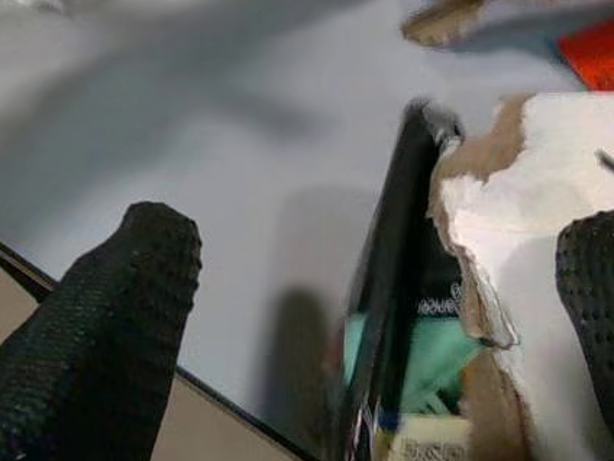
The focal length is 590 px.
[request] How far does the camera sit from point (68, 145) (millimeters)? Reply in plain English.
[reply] The distance between the lens and point (68, 145) is 205 millimetres.
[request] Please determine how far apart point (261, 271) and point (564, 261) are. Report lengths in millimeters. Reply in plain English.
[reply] Going straight from point (261, 271) to point (564, 261) covers 88 millimetres.
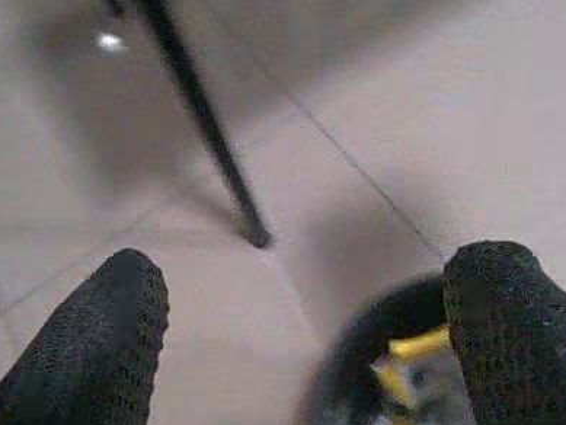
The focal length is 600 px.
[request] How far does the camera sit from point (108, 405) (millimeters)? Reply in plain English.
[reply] The distance between the lens and point (108, 405) is 69 millimetres.
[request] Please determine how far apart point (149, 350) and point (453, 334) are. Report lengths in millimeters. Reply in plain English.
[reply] Going straight from point (149, 350) to point (453, 334) covers 49 millimetres.
